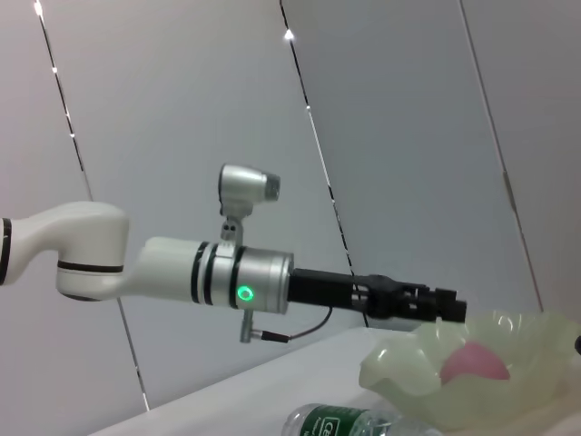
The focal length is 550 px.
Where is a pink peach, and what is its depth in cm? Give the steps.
Pixel: (474, 364)
Edges: (444, 363), (500, 359)
Size in pixels = sqrt((500 - 444)^2 + (363 - 359)^2) = 56 px
True size: about 5.2 cm
Distance = focal length * true size / size in pixels = 550 * 5.2 / 56 = 51.1 cm
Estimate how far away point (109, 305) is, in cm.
83.5
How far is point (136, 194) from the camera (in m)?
0.861
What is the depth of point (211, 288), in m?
0.485
